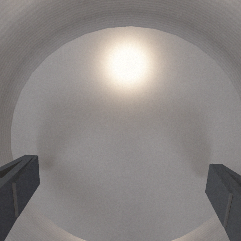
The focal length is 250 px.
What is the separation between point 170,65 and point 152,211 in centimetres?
7.8

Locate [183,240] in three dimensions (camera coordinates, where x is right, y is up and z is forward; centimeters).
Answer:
(3.5, -6.7, 13.8)

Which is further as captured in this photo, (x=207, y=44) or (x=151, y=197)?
(x=151, y=197)

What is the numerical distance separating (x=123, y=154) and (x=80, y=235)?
0.180ft

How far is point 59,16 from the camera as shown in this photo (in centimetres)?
10.6

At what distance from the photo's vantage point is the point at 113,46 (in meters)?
0.112

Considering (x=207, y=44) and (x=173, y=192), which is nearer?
(x=207, y=44)

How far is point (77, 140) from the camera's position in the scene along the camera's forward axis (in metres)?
0.125

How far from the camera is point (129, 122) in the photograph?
12.2 centimetres

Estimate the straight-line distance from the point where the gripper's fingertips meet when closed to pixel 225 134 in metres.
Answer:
0.054

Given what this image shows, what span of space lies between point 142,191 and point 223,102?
0.061m

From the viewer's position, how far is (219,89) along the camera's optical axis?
0.381 feet

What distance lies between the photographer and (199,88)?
0.381ft

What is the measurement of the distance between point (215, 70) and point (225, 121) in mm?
26

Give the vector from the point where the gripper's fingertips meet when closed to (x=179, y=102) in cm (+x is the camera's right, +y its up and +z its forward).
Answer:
(2.7, 3.4, -0.2)

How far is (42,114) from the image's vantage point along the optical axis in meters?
0.122

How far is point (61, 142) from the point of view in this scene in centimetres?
12.5

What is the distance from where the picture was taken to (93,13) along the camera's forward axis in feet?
0.349

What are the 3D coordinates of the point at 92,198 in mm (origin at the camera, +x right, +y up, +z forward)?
(-15, -42, 134)

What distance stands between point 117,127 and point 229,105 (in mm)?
55

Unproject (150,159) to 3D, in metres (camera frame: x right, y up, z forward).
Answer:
(0.015, -0.020, 0.127)
